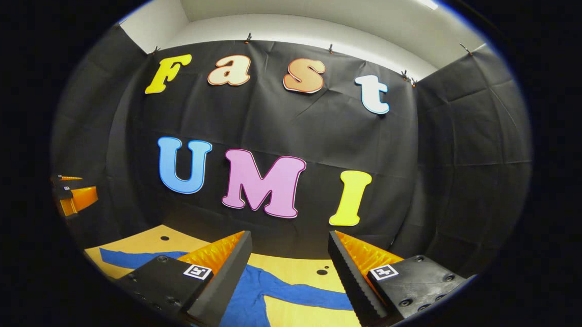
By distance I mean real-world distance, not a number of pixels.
spatial distance the spot at 206,178 to the spot at 367,87 ... 1.009 metres.
sensor-to-spot at 211,173 distance ... 0.716 metres.
the spot at 386,244 distance from lens ... 0.721 metres.
the spot at 195,198 range from camera ... 0.723 metres.
depth to the spot at 206,178 ... 0.717 metres.
